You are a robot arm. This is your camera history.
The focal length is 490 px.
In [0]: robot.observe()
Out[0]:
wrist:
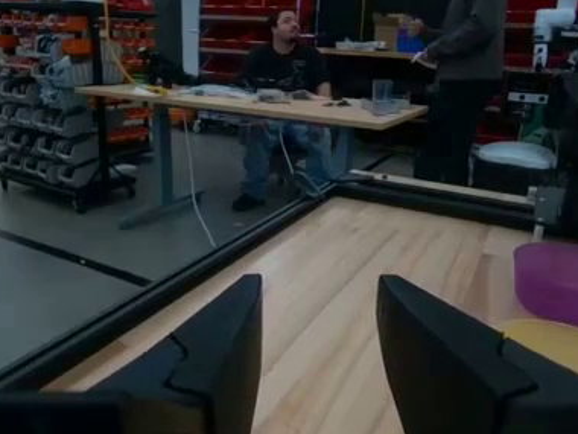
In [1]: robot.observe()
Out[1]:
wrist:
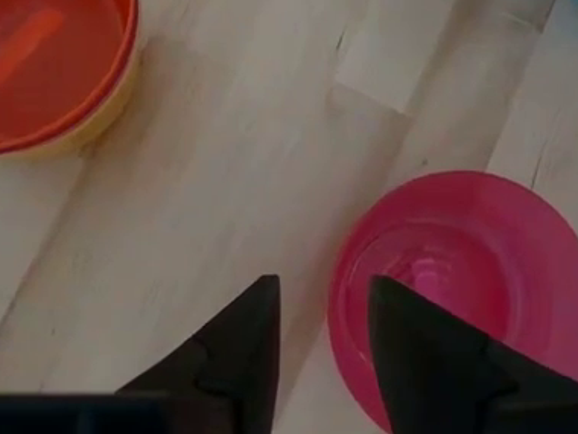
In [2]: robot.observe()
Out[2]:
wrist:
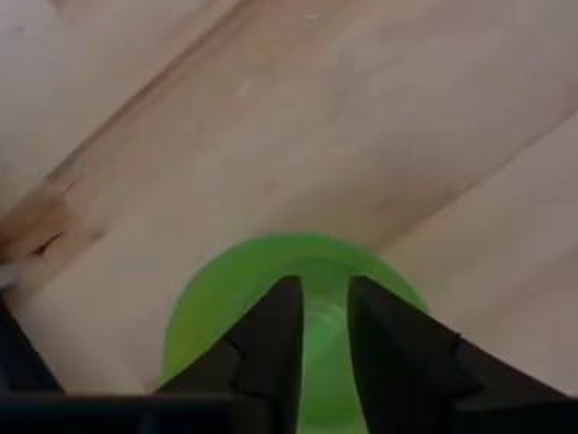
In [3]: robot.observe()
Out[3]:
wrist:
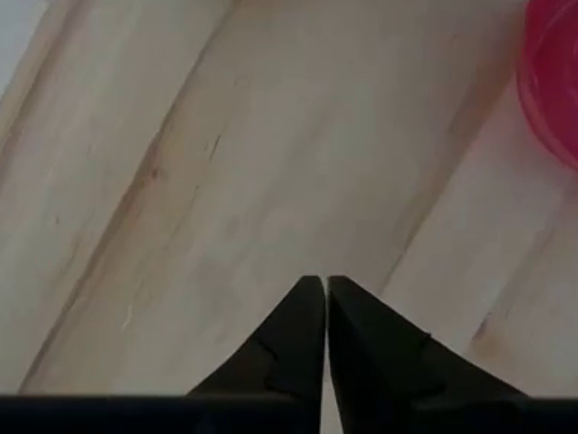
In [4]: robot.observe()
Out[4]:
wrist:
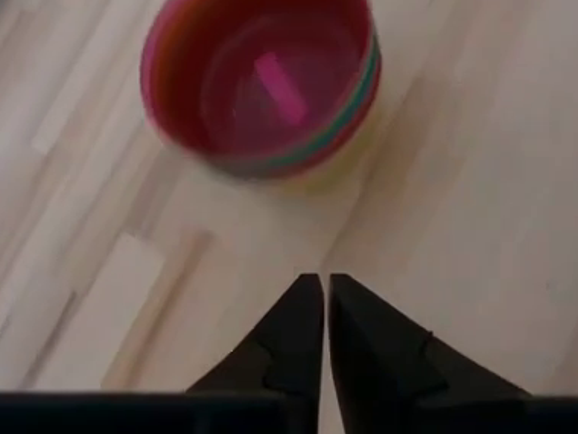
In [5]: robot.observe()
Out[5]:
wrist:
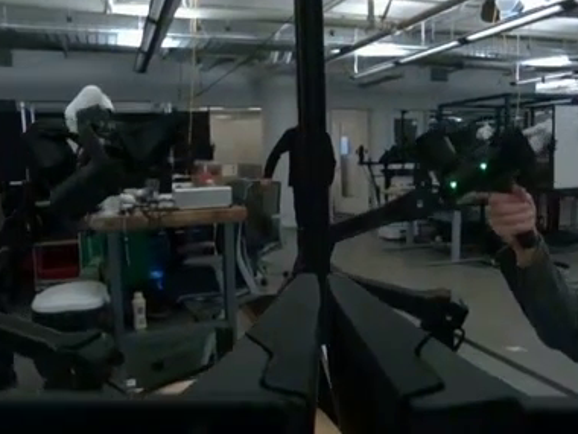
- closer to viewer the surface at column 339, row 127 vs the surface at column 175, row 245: surface at column 175, row 245
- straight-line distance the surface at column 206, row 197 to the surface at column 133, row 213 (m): 0.40
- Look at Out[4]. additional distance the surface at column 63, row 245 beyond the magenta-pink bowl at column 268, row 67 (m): 0.06
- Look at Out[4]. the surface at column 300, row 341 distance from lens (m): 0.07
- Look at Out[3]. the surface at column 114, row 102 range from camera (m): 0.26
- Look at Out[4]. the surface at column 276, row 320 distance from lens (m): 0.08
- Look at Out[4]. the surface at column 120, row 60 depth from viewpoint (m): 0.37
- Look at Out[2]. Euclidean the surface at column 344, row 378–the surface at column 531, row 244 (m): 0.11
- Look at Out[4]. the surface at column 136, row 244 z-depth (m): 0.32
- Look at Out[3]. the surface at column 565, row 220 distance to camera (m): 0.23
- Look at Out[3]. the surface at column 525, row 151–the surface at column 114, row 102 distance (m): 0.21
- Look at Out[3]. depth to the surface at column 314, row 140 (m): 0.25
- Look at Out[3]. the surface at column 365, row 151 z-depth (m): 0.24
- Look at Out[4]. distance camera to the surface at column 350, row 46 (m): 0.27
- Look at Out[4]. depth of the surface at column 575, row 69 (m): 0.27
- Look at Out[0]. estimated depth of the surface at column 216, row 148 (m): 4.57
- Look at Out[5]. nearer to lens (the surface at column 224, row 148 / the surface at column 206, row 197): surface at column 206, row 197
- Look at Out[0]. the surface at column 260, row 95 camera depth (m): 2.75
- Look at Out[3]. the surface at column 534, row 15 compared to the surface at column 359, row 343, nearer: surface at column 359, row 343
